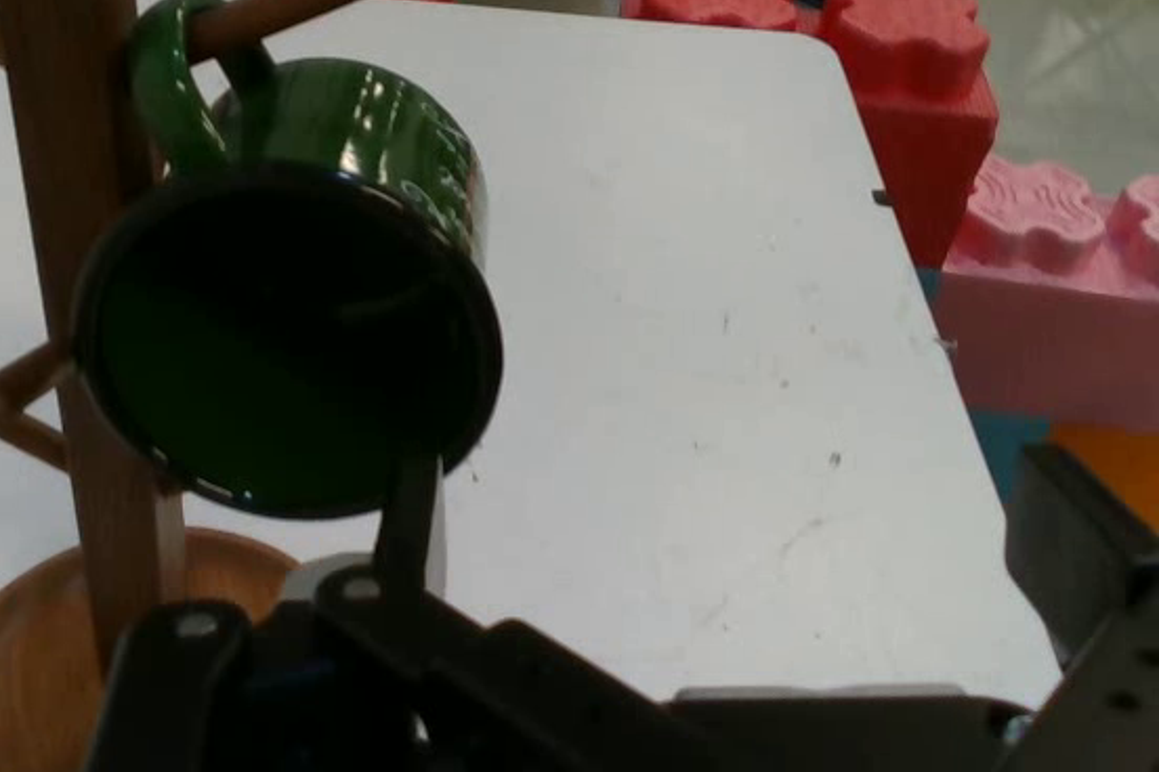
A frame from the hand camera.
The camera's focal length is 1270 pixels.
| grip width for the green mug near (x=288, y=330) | 7.9 centimeters |
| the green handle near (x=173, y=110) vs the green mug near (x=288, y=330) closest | The green handle |
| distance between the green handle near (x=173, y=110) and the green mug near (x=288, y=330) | 9.3 centimeters |
